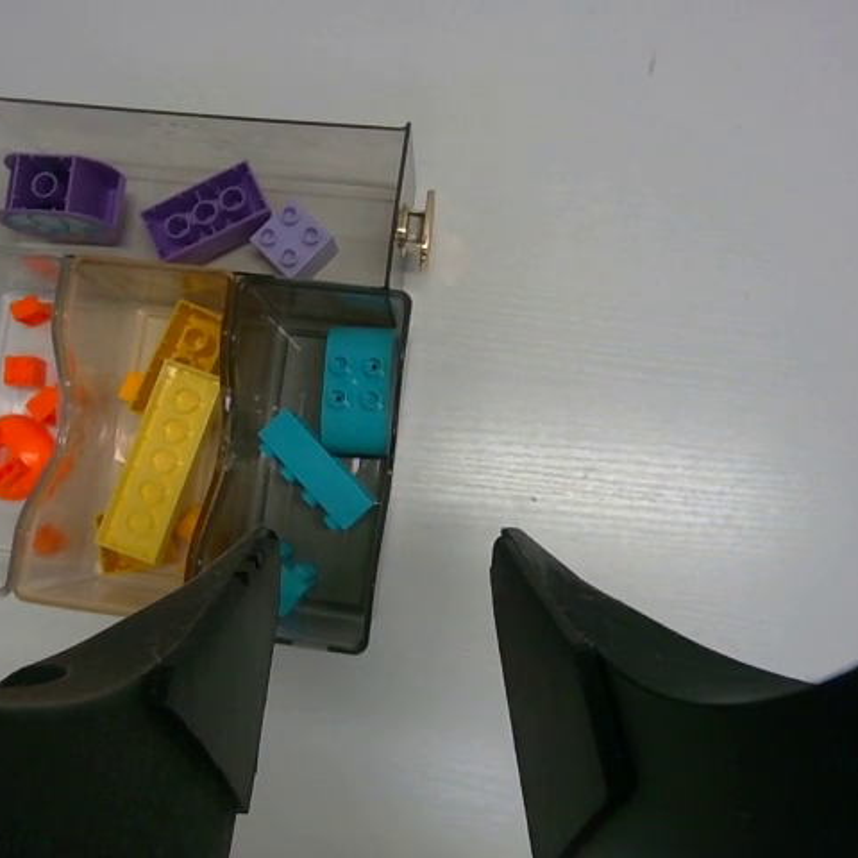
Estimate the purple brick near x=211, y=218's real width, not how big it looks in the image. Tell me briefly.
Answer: Something like 3.8cm.
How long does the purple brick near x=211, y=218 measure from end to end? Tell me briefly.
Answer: 6.2cm, roughly.
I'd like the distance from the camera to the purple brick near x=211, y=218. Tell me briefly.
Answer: Maybe 36.3cm.
